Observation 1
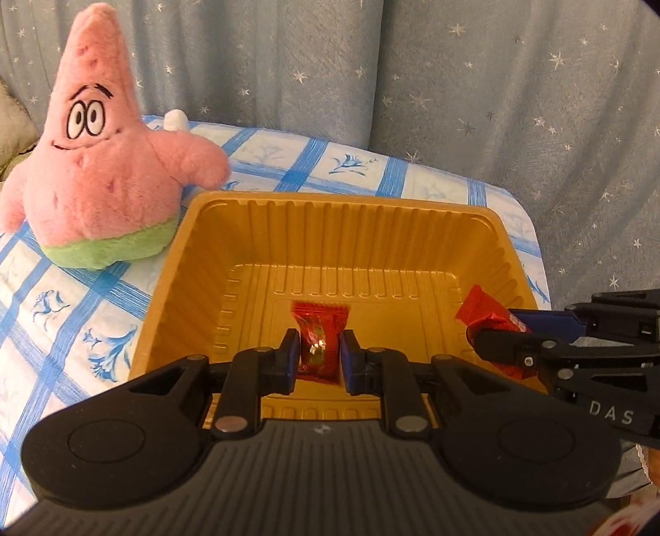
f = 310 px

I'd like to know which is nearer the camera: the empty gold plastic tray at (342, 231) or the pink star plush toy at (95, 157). The pink star plush toy is closer to the camera.
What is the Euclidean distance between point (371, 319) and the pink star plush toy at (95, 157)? Close to 26.1 cm.
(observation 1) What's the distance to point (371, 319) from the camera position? Roughly 25.2 cm from the viewpoint.
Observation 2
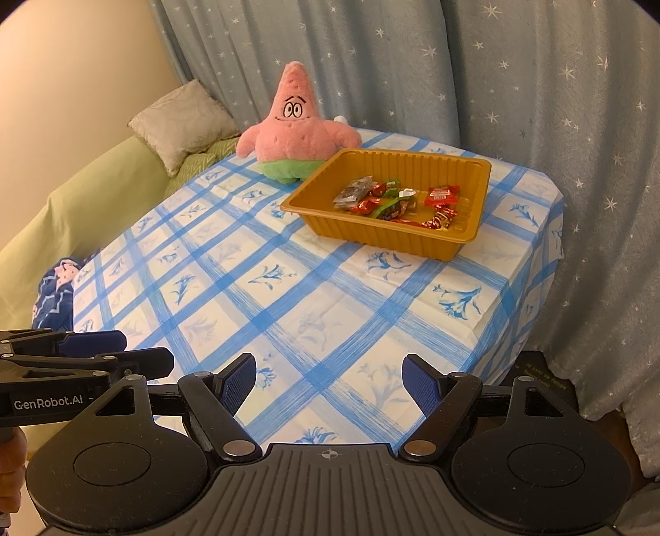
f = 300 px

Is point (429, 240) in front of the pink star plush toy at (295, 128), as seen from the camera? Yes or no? Yes.
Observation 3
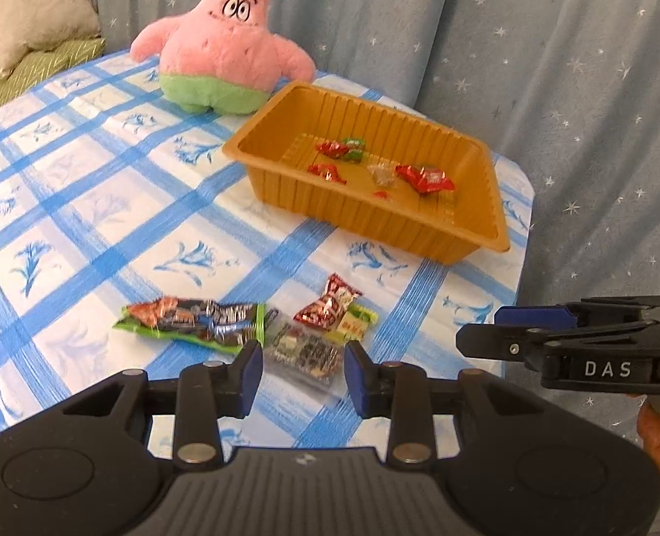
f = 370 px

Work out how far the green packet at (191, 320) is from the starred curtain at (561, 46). I get 65.9 cm.
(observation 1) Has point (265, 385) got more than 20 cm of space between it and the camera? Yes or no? No.
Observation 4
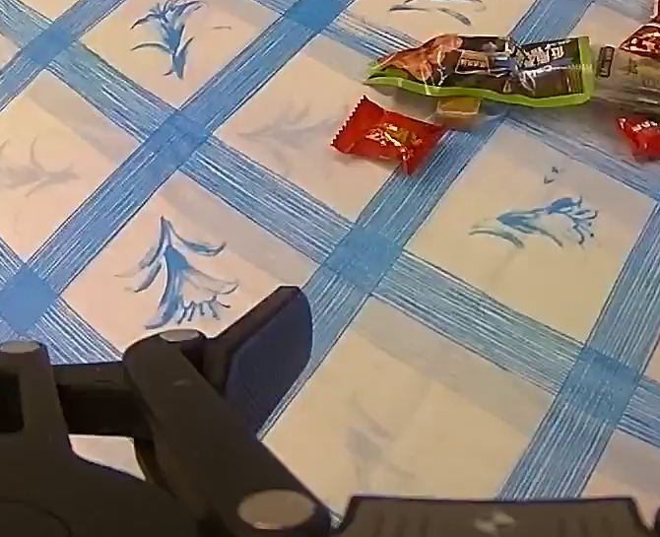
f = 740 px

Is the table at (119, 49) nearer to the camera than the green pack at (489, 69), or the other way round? It's the green pack.
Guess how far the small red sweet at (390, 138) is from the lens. The depth is 33.8 cm.
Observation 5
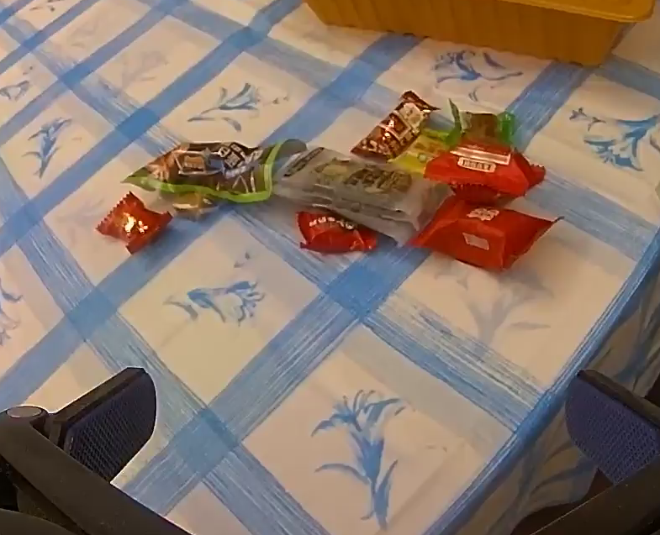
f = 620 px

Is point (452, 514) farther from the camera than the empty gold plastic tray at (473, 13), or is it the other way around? The empty gold plastic tray at (473, 13), by depth.
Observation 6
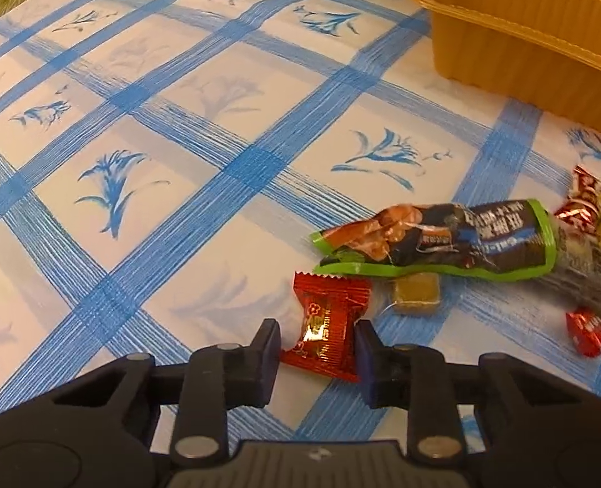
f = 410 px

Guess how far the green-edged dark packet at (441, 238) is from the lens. 17.4 cm or so.
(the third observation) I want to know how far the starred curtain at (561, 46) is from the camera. 43.4 cm from the camera.
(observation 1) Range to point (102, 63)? About 16.0 cm from the camera.
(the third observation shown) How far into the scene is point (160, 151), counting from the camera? 38.5 cm.
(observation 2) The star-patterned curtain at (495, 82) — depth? Maybe 48.5 cm.
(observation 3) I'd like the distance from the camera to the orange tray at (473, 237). That's 30.0 cm.
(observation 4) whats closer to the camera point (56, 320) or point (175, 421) Point (175, 421), I think.
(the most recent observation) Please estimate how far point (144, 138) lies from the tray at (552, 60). I'd say 27.3 cm.
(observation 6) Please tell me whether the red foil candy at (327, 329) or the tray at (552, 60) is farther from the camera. I'd go with the tray.
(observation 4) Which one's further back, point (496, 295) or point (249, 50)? Point (249, 50) is the more distant one.
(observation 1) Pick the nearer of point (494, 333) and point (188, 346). Point (494, 333), by the look of it.
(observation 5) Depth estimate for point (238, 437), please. 29.7 cm.
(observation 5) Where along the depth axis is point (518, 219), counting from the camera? Estimated at 29.5 cm.
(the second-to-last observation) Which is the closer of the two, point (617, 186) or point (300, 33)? I'd say point (617, 186).
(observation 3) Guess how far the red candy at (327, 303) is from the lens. Approximately 29.3 cm.
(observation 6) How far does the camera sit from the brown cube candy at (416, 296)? Estimated at 17.6 cm.
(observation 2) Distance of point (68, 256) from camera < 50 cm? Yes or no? No.
